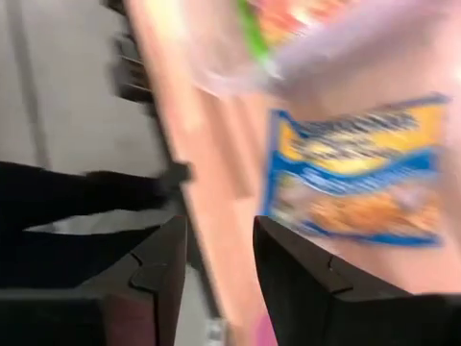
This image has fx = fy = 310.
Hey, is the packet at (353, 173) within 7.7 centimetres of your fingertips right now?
No
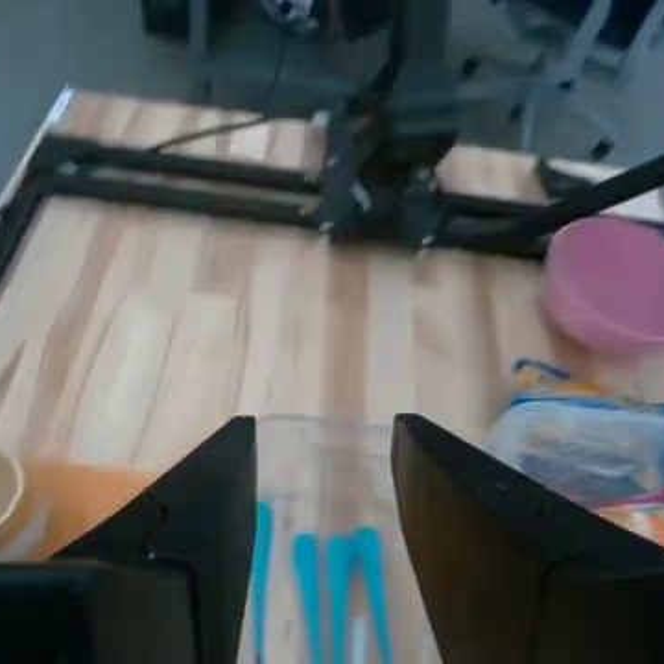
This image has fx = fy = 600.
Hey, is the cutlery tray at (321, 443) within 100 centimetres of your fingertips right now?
Yes
